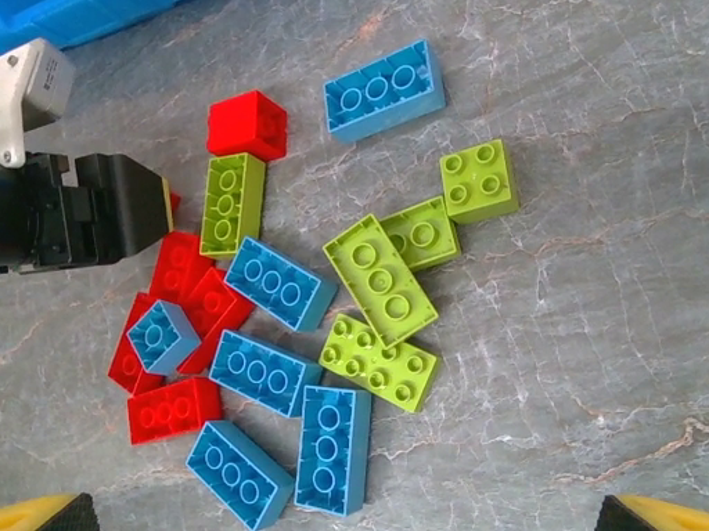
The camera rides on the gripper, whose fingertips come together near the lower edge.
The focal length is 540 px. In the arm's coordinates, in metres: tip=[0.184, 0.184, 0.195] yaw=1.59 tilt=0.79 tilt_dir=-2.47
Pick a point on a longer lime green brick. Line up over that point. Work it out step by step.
Longer lime green brick: pixel (388, 293)
Going straight down, the gripper lands at: (552, 443)
Gap right in the image ≈ -0.074 m
Gap up in the image ≈ 0.074 m
Image right, in the arm's axes = (cos(yaw), sin(yaw)) = (cos(1.59), sin(1.59)) = (-0.019, 1.000)
Image up, in the arm's axes = (-sin(yaw), cos(yaw)) = (-1.000, -0.019)
Move = gap right × image right + gap up × image up = -0.074 × (-0.019, 1.000) + 0.074 × (-1.000, -0.019) = (-0.073, -0.075) m
Target = tip + move = (0.184, 0.184) + (-0.073, -0.075) = (0.111, 0.109) m
Length of the move = √((-0.073)² + (-0.075)²) = 0.105 m
Lined up before moving (within 0.02 m)? 0.105 ≥ 0.02, so no
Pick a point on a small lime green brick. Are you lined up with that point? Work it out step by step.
Small lime green brick: pixel (234, 183)
Going straight down, the gripper lands at: (552, 443)
Gap right in the image ≈ -0.176 m
Gap up in the image ≈ 0.154 m
Image right, in the arm's axes = (cos(yaw), sin(yaw)) = (cos(1.59), sin(1.59)) = (-0.019, 1.000)
Image up, in the arm's axes = (-sin(yaw), cos(yaw)) = (-1.000, -0.019)
Move = gap right × image right + gap up × image up = -0.176 × (-0.019, 1.000) + 0.154 × (-1.000, -0.019) = (-0.151, -0.179) m
Target = tip + move = (0.184, 0.184) + (-0.151, -0.179) = (0.033, 0.005) m
Length of the move = √((-0.151)² + (-0.179)²) = 0.234 m
Lined up (within 0.02 m)? 0.234 ≥ 0.02, so no
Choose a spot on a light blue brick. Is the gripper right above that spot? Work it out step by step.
Light blue brick: pixel (262, 275)
Going straight down, the gripper lands at: (552, 443)
Gap right in the image ≈ -0.152 m
Gap up in the image ≈ 0.092 m
Image right, in the arm's axes = (cos(yaw), sin(yaw)) = (cos(1.59), sin(1.59)) = (-0.019, 1.000)
Image up, in the arm's axes = (-sin(yaw), cos(yaw)) = (-1.000, -0.019)
Move = gap right × image right + gap up × image up = -0.152 × (-0.019, 1.000) + 0.092 × (-1.000, -0.019) = (-0.089, -0.154) m
Target = tip + move = (0.184, 0.184) + (-0.089, -0.154) = (0.095, 0.030) m
Length of the move = √((-0.089)² + (-0.154)²) = 0.178 m
Lined up (within 0.02 m)? 0.178 ≥ 0.02, so no
